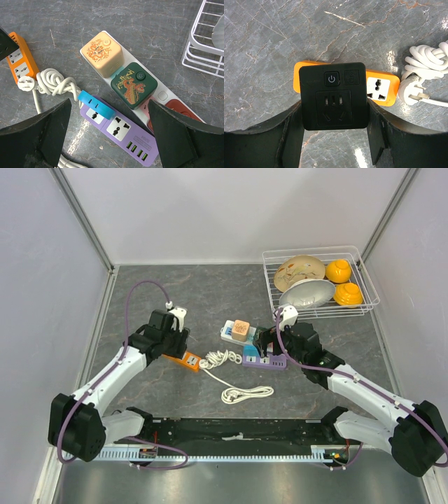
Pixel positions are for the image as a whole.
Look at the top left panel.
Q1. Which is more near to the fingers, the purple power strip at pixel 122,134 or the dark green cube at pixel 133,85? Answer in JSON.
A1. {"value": "dark green cube"}

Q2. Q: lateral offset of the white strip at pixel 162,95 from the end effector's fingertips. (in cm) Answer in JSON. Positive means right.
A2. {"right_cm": 9.8}

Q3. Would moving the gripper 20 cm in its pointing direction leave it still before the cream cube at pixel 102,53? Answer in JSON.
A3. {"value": false}

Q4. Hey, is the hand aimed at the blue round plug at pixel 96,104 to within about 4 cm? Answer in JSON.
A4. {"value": false}

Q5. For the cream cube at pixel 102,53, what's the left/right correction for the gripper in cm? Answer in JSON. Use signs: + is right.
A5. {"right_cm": -1.3}

